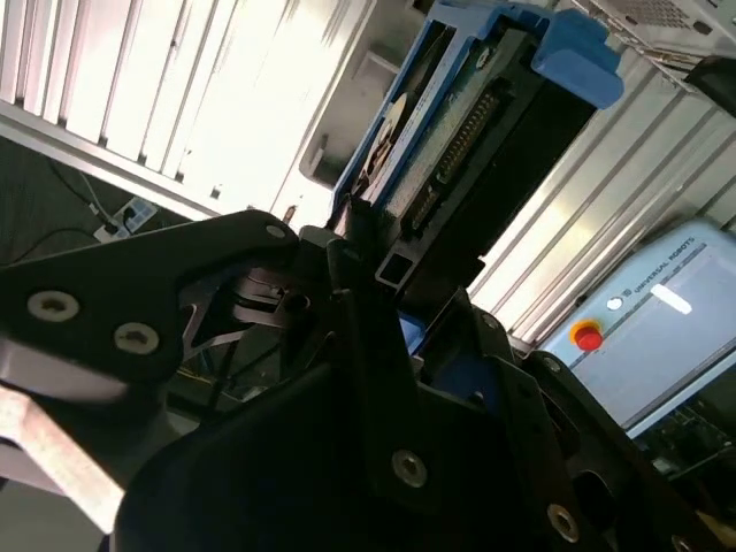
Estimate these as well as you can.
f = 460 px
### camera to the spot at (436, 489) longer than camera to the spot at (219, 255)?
No

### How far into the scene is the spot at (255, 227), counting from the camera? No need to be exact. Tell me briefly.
I'd say 0.11 meters.

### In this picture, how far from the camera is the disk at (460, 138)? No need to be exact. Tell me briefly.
Its depth is about 0.11 meters.

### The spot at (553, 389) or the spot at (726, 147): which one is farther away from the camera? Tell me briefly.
the spot at (726, 147)

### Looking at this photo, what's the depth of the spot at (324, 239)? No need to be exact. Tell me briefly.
0.12 meters or so.

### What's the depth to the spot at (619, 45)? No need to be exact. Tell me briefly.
0.41 meters or so.

